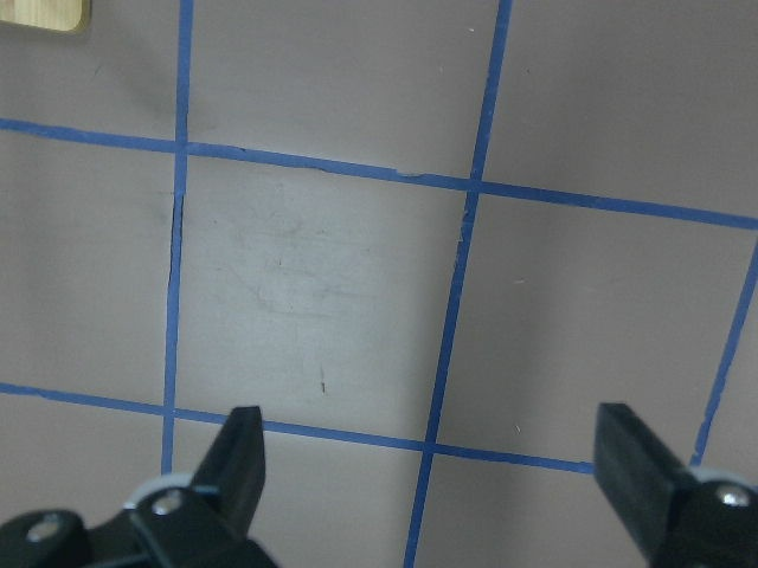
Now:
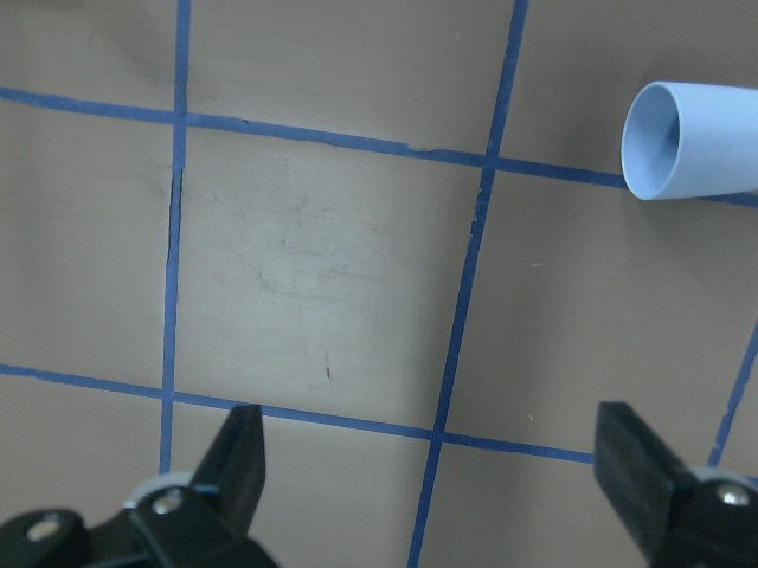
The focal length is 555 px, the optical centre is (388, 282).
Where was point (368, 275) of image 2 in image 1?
[361, 293]
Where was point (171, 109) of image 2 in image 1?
[172, 139]
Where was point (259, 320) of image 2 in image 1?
[257, 337]
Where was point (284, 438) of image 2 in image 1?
[282, 452]
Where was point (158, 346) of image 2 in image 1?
[159, 364]
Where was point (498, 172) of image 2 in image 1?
[481, 195]
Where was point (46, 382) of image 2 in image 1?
[51, 401]
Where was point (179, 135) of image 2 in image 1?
[180, 163]
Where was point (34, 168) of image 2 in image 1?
[42, 196]
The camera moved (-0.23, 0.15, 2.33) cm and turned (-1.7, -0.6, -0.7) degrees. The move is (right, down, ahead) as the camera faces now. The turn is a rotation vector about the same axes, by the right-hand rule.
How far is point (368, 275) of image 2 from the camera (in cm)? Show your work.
Match in image 1: (361, 293)
Lens distortion: small
Corrected for the turn = (361, 293) rotated by (1.7, 0.6, 0.7) degrees = (367, 276)
Parallax in x = 367 - 368 = -1 px, too small to triangulate
Estimated depth ~ 45.2 cm
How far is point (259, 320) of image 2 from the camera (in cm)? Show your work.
Match in image 1: (257, 337)
Lens distortion: small
Corrected for the turn = (257, 337) rotated by (1.7, 0.6, 0.7) degrees = (263, 319)
Parallax in x = 263 - 259 = 4 px, too small to triangulate
Estimated depth ~ 46.6 cm
